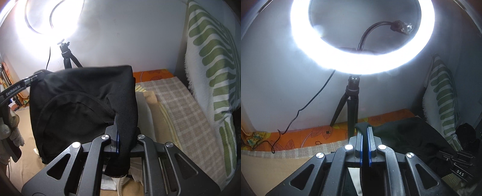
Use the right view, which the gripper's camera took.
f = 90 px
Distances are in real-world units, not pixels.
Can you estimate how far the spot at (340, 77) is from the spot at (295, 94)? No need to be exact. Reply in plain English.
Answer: Somewhere around 13 centimeters.
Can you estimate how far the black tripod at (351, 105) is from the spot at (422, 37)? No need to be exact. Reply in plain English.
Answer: Somewhere around 22 centimeters.
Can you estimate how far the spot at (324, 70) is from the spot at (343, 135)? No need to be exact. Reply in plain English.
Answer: Somewhere around 21 centimeters.
